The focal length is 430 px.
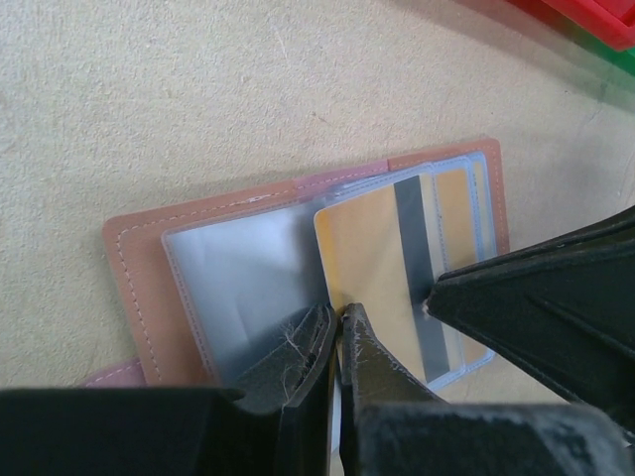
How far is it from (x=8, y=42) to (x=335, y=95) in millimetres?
93

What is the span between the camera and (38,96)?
118mm

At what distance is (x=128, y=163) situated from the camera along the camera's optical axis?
128 mm

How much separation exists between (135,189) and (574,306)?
0.14m

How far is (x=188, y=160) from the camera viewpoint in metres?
0.14

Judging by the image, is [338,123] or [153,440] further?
[338,123]

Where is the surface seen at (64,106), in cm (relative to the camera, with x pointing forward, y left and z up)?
(12.1, 6.7, 3.5)

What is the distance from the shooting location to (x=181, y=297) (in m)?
0.14

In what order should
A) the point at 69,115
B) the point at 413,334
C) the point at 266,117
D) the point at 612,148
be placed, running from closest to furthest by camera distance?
the point at 69,115, the point at 266,117, the point at 413,334, the point at 612,148

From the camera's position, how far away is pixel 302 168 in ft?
0.50

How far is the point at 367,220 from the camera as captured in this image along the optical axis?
15.2cm

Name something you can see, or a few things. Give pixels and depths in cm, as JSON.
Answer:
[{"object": "gold credit card", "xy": [362, 248], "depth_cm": 15.3}, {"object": "tan-brown card holder", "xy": [134, 268], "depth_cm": 12.9}]

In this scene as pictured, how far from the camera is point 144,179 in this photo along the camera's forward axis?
0.428ft

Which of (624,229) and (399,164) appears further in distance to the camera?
(399,164)

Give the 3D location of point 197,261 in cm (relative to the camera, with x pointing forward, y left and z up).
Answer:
(13.6, 3.6, -0.7)

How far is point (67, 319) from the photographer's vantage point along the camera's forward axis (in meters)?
0.12

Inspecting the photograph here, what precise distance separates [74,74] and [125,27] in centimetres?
1.9

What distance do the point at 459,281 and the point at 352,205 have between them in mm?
47
